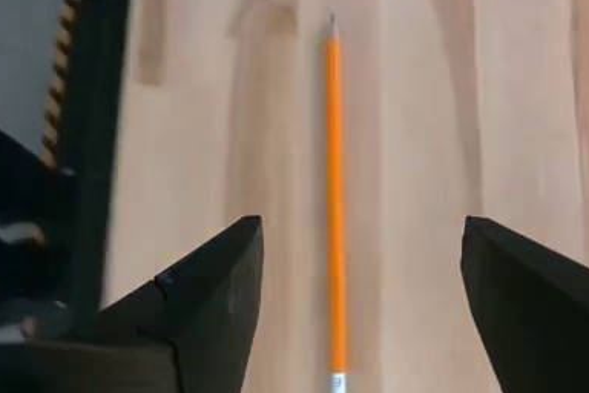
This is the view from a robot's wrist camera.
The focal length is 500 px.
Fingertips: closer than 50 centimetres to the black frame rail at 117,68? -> Yes
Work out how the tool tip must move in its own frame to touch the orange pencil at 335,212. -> 0.5 centimetres to the left; 5.7 centimetres down; 12.3 centimetres forward
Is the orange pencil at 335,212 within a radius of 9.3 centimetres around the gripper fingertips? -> No
